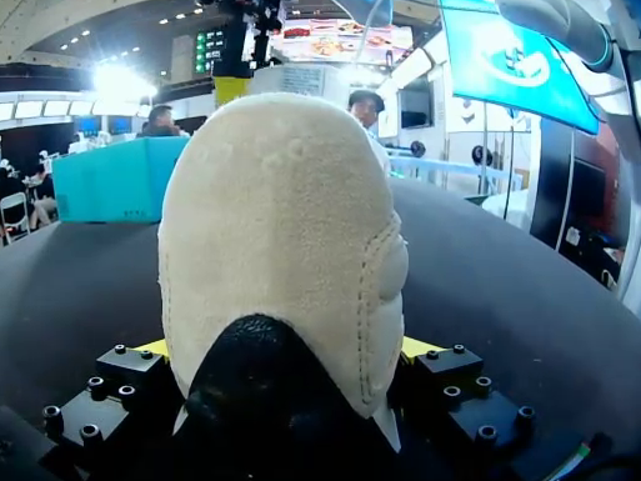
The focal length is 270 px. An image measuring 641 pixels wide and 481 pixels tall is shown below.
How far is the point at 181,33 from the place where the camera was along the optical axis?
4421 millimetres

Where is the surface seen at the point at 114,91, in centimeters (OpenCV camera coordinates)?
(-466.8, -348.7, 398.7)

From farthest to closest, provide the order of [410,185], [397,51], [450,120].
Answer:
1. [397,51]
2. [450,120]
3. [410,185]

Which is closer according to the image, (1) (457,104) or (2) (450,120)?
(1) (457,104)

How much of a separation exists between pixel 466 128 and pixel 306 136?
463.2cm

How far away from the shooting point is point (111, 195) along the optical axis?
13.49 inches

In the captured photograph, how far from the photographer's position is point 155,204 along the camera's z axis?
0.359 meters

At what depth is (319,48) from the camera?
15.009 ft

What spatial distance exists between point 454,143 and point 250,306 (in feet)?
16.288

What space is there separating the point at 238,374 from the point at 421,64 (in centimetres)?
597.7

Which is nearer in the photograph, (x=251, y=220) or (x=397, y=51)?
(x=251, y=220)

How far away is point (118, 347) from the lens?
6.1cm

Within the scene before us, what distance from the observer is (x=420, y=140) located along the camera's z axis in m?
4.871

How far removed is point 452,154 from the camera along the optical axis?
4129 millimetres

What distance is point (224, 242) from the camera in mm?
55

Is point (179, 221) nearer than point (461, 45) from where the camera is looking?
Yes

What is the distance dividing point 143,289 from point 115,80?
22.828ft

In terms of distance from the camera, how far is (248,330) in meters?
0.051

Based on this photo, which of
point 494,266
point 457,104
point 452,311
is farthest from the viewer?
point 457,104

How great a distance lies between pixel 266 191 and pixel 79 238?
1.419 feet

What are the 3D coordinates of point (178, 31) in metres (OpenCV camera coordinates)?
(-3.378, -5.260, 4.327)

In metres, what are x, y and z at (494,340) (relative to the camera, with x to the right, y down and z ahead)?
(0.122, 0.069, 0.145)

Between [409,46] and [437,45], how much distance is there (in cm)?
106.2
